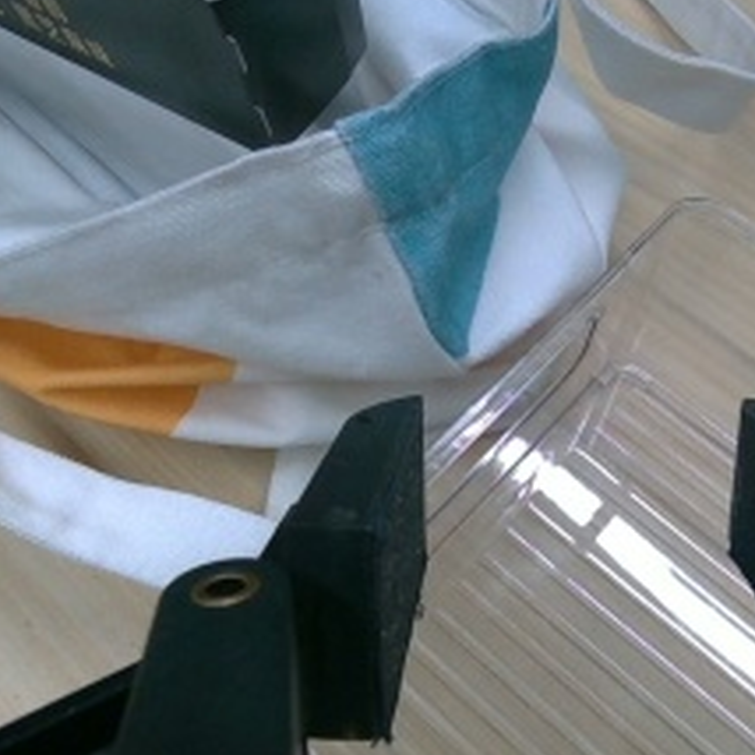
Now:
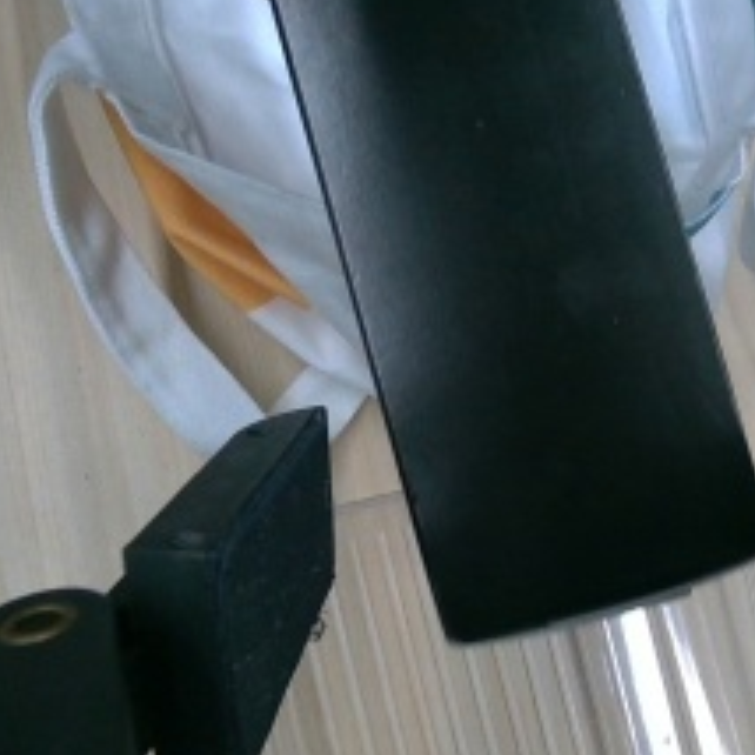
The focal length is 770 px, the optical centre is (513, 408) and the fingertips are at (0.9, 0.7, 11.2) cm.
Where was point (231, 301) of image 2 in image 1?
[146, 433]
